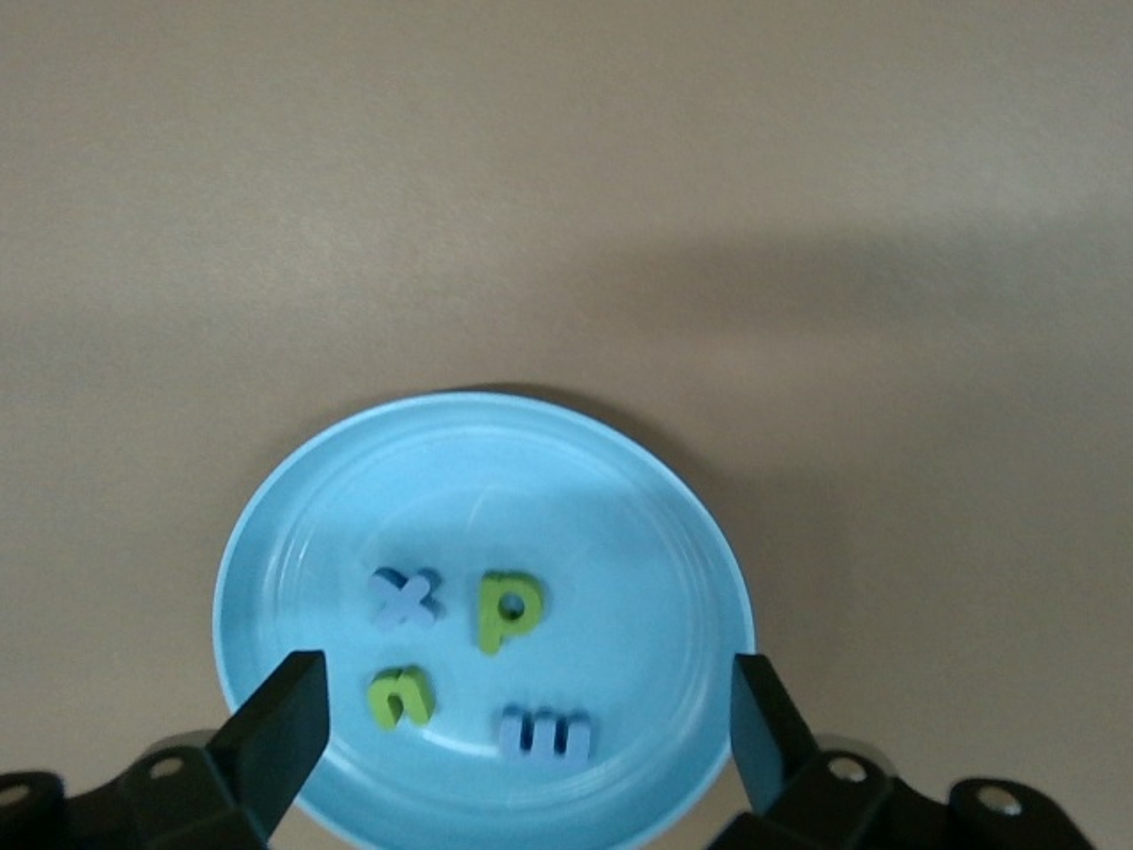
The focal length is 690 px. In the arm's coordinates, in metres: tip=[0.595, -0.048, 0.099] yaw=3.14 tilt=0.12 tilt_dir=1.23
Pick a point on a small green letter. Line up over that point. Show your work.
Small green letter: at (508, 597)
Spot straight below the gripper: (555, 541)
Error right in the picture ~ -0.019 m
Error up in the picture ~ -0.022 m
Picture right, in the arm's axes = (cos(yaw), sin(yaw)) = (cos(3.14), sin(3.14)) = (-1.000, 0.002)
Picture up, in the arm's axes = (-sin(yaw), cos(yaw)) = (-0.002, -1.000)
Move = error right * picture right + error up * picture up = -0.019 * (-1.000, 0.002) + (-0.022) * (-0.002, -1.000) = (0.019, 0.022) m
Target = tip + move = (0.595, -0.048) + (0.019, 0.022) = (0.614, -0.026) m
Distance to move = sqrt(0.019**2 + 0.022**2) = 0.029 m
Lined up before moving (within 0.02 m)? 0.029 >= 0.02, so no
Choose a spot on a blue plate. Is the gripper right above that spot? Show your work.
Blue plate: at (450, 487)
Spot straight below the gripper: (555, 541)
Error right in the picture ~ -0.039 m
Error up in the picture ~ 0.022 m
Picture right, in the arm's axes = (cos(yaw), sin(yaw)) = (cos(3.14), sin(3.14)) = (-1.000, 0.002)
Picture up, in the arm's axes = (-sin(yaw), cos(yaw)) = (-0.002, -1.000)
Move = error right * picture right + error up * picture up = -0.039 * (-1.000, 0.002) + 0.022 * (-0.002, -1.000) = (0.039, -0.022) m
Target = tip + move = (0.595, -0.048) + (0.039, -0.022) = (0.634, -0.070) m
Distance to move = sqrt(0.039**2 + (-0.022)**2) = 0.045 m
Lined up (within 0.02 m)? 0.045 >= 0.02, so no
